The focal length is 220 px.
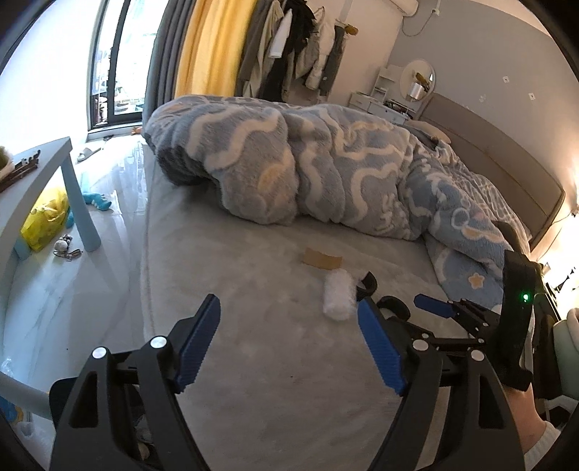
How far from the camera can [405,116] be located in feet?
5.251

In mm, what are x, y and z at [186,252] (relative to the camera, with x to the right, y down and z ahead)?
(-121, 14, 246)

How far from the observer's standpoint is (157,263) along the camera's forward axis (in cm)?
23.4

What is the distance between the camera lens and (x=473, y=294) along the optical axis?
0.927 ft

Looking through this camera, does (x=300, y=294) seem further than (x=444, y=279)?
No

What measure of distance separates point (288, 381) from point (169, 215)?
262mm

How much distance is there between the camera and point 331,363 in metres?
0.189

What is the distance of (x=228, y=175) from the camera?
232mm

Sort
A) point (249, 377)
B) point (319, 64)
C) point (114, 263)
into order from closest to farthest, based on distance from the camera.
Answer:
point (249, 377) < point (114, 263) < point (319, 64)

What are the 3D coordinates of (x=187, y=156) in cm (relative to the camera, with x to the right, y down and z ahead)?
(-11.5, -9.7, 22.4)

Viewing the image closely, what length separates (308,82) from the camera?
1606 mm

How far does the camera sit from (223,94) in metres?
1.427

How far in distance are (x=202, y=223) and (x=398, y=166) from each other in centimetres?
36.9

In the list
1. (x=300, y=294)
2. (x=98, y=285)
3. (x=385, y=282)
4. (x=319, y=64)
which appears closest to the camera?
(x=300, y=294)

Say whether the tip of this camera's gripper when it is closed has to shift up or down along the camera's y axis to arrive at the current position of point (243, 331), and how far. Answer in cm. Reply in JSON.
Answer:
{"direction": "down", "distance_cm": 5.0}

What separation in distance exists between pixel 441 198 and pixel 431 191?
27 millimetres

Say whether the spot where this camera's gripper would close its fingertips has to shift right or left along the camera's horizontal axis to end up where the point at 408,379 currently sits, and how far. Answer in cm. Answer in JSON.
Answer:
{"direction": "right", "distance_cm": 4.2}

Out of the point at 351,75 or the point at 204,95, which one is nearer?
the point at 204,95

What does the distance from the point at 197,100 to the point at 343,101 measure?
193.1 centimetres

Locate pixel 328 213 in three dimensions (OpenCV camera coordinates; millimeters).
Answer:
(63, -42, 339)

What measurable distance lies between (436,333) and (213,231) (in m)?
0.351

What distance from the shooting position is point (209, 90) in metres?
1.354

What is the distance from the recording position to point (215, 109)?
22.9cm

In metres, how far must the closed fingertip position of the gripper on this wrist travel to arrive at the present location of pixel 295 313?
0.103

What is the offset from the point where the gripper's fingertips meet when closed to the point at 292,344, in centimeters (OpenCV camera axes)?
(0.5, 6.4, 6.5)

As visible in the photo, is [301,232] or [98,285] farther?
[98,285]

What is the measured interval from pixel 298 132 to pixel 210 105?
0.440 ft
